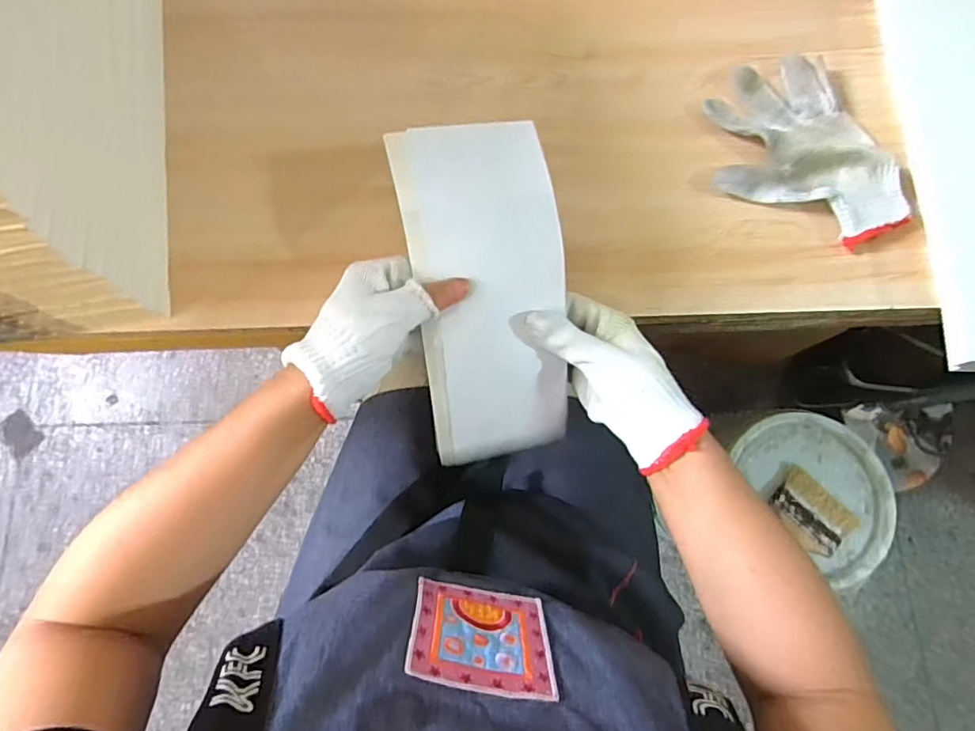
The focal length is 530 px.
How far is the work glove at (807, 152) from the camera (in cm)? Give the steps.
Endpoints: (734, 71), (865, 242)
True size ≈ 18.8 cm
Apparent size = √((865 − 734)² + (242 − 71)²) = 215 px
Distance = focal length × true size ÷ apparent size = 530 × 18.8 ÷ 215 = 46.3 cm
